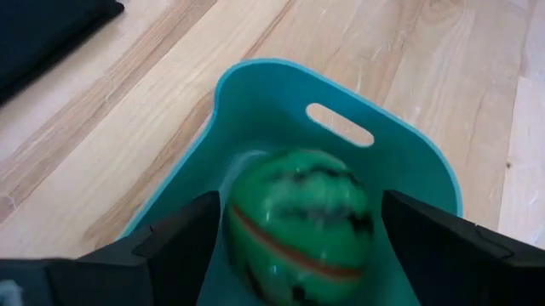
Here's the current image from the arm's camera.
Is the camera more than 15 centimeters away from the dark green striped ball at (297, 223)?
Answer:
no
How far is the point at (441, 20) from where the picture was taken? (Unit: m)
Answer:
The depth is 0.24 meters.
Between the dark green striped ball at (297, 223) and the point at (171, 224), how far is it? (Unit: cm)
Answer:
It comes to 4 centimeters.
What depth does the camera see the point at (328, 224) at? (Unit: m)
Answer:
0.10 meters from the camera.
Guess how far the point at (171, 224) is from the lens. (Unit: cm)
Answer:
Its depth is about 7 centimeters.
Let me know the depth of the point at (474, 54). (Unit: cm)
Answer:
I'd estimate 23 centimeters.
